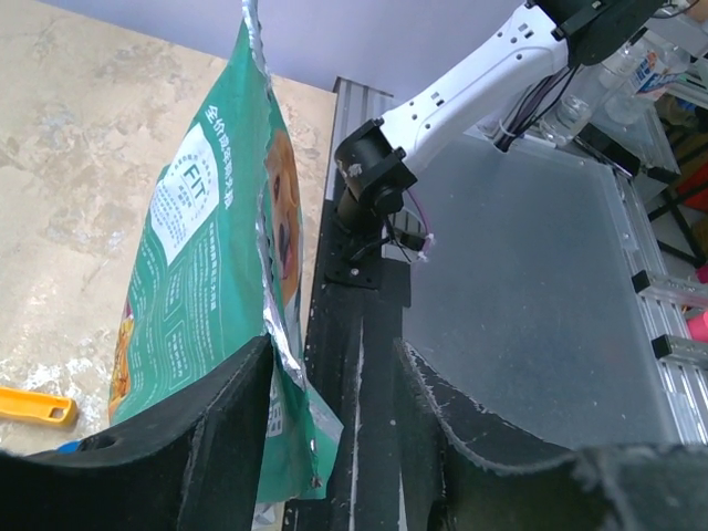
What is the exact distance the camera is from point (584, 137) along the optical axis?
36.53 inches

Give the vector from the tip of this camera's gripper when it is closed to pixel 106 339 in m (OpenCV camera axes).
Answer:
(-0.238, 0.047, 0.321)

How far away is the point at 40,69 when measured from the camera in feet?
2.04

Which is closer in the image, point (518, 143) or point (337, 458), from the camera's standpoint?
point (337, 458)

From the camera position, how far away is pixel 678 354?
67.0 cm

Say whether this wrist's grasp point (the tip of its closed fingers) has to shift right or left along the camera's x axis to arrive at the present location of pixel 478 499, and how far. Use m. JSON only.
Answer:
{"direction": "right", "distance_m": 0.021}

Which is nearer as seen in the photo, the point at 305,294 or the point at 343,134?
the point at 305,294

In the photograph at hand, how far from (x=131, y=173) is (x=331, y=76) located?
37.8 cm

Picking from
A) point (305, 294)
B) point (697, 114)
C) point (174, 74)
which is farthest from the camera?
point (697, 114)

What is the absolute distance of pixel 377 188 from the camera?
1.725 ft

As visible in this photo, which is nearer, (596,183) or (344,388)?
(344,388)

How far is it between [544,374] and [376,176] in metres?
0.33

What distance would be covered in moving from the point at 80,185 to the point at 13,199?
0.07m

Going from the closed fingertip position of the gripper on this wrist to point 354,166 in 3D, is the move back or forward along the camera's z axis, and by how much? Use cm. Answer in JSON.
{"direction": "forward", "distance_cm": 38.1}

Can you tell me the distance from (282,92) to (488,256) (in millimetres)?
404

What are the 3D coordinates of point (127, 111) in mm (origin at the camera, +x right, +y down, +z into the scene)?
(-300, -204, 629)

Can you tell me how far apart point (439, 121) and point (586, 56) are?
0.518 ft

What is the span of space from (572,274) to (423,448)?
0.70 metres

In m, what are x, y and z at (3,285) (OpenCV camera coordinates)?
(-0.345, 0.020, 0.465)

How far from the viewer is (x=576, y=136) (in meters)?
0.92

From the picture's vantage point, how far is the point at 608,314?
697 millimetres

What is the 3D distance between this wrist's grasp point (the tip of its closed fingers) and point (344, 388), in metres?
0.38

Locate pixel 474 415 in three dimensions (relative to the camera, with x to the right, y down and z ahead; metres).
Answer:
(0.023, 0.028, 0.089)

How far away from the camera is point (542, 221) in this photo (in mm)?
762

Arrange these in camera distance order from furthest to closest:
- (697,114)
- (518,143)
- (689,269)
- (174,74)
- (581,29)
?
(689,269) → (697,114) → (518,143) → (174,74) → (581,29)

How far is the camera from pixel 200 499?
0.08 meters

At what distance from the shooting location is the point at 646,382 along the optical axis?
2.133 feet
